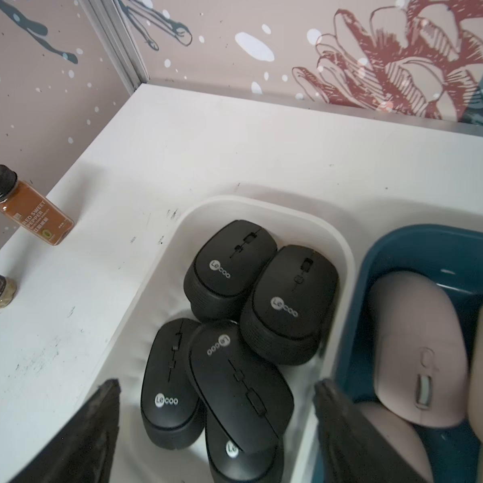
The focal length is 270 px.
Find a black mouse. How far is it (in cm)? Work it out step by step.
Position in the image: (288, 309)
Endpoints: (265, 358), (318, 252)
Size in the image = √((318 - 265)² + (358 - 252)²) = 119 px
Actual size ≈ 9.3 cm
Depth = focal length × actual size / size in the image = 270 × 9.3 / 119 = 21.1 cm
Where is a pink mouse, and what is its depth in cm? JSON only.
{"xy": [422, 369], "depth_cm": 18.9}
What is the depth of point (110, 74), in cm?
53.7
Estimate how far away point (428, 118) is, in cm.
35.4
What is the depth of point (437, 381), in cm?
18.6
